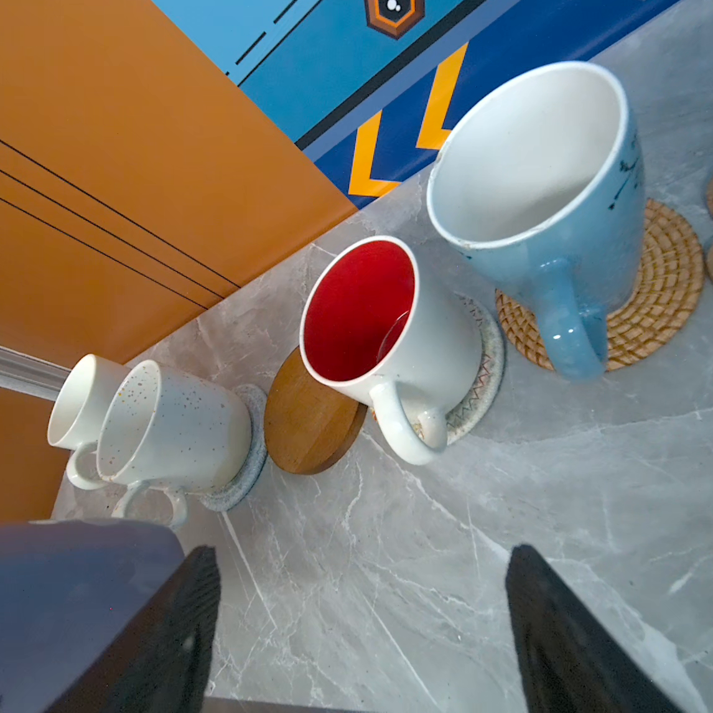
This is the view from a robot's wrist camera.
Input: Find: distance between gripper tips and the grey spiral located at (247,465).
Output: 11.7 inches
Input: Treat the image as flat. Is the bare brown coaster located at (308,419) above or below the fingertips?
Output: above
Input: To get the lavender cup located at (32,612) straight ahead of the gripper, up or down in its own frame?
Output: down
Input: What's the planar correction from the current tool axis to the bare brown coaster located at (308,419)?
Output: left by 1.7 inches, down by 4.8 inches
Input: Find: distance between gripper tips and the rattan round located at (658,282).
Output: 8.2 inches
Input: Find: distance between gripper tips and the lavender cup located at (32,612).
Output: 5.3 inches
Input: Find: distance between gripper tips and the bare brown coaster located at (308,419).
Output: 9.6 inches
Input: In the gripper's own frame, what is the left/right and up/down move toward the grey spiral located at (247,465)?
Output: left by 4.0 inches, down by 7.0 inches
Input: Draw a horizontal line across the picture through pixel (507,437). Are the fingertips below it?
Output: yes
